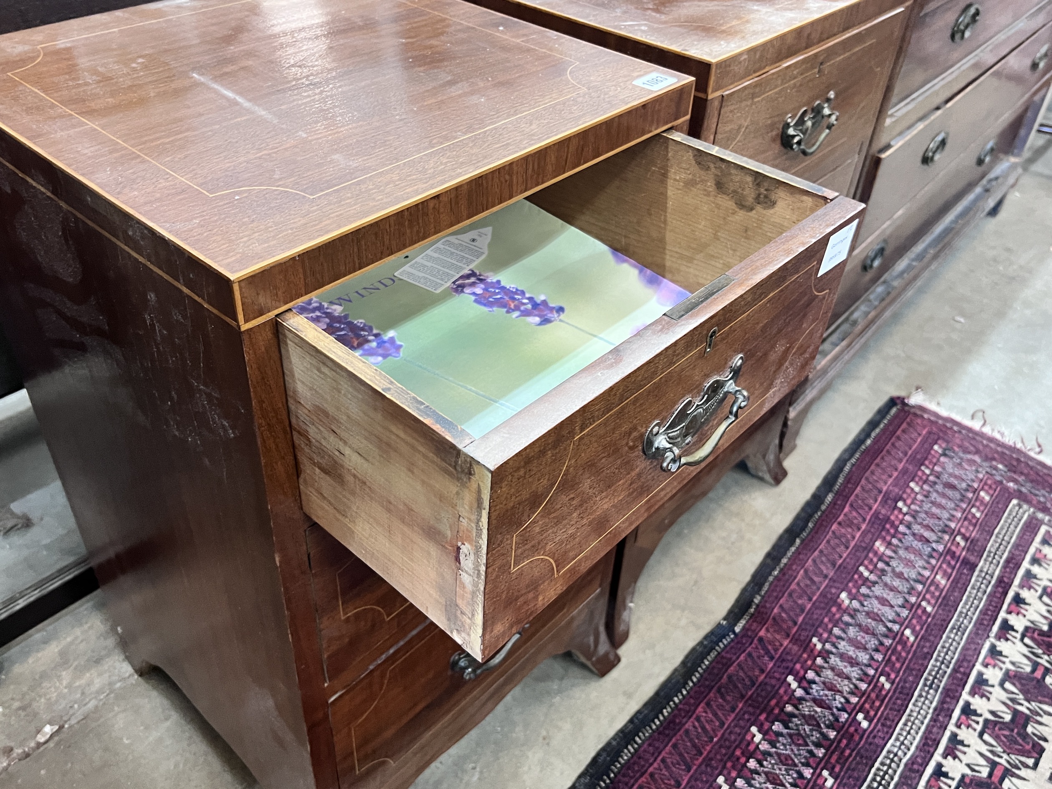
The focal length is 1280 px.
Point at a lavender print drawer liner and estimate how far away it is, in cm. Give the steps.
Pixel: (496, 317)
Edges: (300, 314), (682, 288)
Apparent size = sqrt((682 - 300)^2 + (314 - 288)^2) = 383 px
True size: about 34.7 cm
Distance from the camera = focal length * true size / apparent size = 1280 * 34.7 / 383 = 116.0 cm
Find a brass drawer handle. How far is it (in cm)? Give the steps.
Pixel: (695, 421)
Edges: (651, 458), (744, 363)
Apparent size = sqrt((744 - 651)^2 + (458 - 363)^2) = 133 px
True size: about 10.6 cm
Distance from the camera = focal length * true size / apparent size = 1280 * 10.6 / 133 = 102.0 cm
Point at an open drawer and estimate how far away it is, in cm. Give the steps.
Pixel: (590, 419)
Edges: (363, 557), (847, 200)
Apparent size = sqrt((847 - 363)^2 + (557 - 200)^2) = 601 px
True size: about 44.4 cm
Distance from the camera = focal length * true size / apparent size = 1280 * 44.4 / 601 = 94.6 cm
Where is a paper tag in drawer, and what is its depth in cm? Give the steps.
Pixel: (447, 260)
Edges: (406, 281), (492, 233)
Apparent size = sqrt((492 - 406)^2 + (281 - 233)^2) = 98 px
True size: about 9.6 cm
Distance from the camera = focal length * true size / apparent size = 1280 * 9.6 / 98 = 125.4 cm
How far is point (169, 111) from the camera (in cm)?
100.4
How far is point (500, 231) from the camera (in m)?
1.281
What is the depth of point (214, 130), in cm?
98.7
